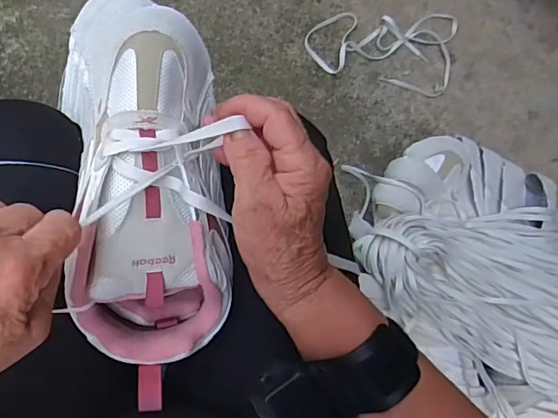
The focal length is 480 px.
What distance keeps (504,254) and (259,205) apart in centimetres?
57.0

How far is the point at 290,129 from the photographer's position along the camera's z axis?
26.2cm

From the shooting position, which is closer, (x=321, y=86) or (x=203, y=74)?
(x=203, y=74)

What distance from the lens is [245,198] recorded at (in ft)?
0.851

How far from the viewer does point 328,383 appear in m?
0.275

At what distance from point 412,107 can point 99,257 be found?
729mm

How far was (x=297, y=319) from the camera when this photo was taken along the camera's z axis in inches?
10.86

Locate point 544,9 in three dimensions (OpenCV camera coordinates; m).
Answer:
(0.503, -0.388, 0.982)

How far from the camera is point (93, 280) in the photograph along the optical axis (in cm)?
29.4

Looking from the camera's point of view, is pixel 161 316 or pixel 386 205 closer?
pixel 161 316

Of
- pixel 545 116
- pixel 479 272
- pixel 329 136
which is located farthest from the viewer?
pixel 545 116

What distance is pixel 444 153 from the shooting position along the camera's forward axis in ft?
2.440

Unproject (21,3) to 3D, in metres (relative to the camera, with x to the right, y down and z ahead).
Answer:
(-0.448, -0.358, 0.764)

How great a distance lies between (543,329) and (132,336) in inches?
24.22

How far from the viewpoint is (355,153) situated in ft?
2.836

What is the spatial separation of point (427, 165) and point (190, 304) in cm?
48.5

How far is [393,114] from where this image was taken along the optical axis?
88.9 cm

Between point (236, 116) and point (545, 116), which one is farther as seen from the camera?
point (545, 116)

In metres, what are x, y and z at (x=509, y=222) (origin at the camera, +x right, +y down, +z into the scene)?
(0.326, 0.018, 0.745)

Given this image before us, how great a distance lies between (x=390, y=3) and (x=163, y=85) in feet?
2.354

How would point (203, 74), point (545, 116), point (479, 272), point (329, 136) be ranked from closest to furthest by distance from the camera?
point (203, 74), point (479, 272), point (329, 136), point (545, 116)

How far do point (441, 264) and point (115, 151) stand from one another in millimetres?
510

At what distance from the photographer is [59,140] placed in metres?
0.365
